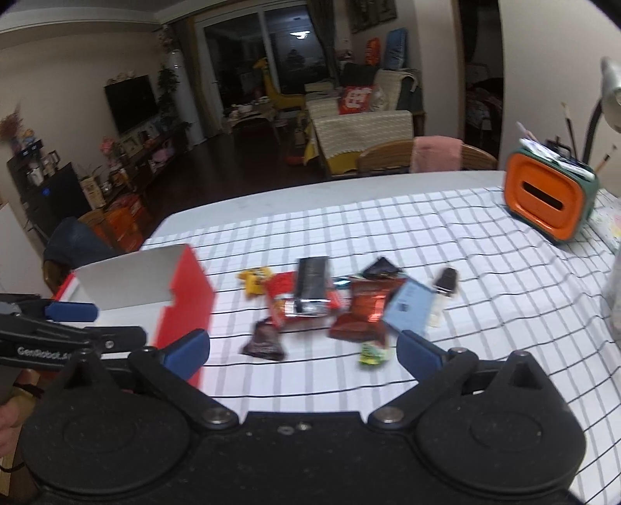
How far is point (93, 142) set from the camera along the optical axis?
2233 mm

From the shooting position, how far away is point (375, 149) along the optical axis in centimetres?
76.9

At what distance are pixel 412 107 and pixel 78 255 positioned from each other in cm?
214.6

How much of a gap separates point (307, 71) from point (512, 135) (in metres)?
4.070

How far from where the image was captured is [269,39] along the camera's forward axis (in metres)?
3.547

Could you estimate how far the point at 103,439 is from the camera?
3.9 cm

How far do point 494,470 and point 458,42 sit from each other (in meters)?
2.368

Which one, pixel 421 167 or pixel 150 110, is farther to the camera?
pixel 150 110

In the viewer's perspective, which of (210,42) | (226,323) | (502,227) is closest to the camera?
(226,323)

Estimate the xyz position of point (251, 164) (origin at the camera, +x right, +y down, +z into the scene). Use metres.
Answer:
(-0.557, -1.055, 2.879)

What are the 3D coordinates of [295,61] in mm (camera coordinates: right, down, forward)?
(-150, -3257, 3811)

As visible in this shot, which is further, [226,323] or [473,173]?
[473,173]

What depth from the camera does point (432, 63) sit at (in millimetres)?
1529

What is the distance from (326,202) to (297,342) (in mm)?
347

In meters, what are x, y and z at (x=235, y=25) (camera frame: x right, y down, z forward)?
(-1.102, -3.820, 3.342)

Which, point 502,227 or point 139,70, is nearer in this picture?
point 502,227

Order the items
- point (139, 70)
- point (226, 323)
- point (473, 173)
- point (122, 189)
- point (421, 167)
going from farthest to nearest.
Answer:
point (139, 70), point (122, 189), point (421, 167), point (473, 173), point (226, 323)

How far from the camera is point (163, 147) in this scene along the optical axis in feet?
10.724

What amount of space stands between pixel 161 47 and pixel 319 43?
2.543m

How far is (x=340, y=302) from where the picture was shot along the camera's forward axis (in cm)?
37.4

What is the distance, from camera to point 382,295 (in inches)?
13.10

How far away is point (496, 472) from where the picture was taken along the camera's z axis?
0.033m

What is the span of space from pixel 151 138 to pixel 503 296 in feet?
13.626
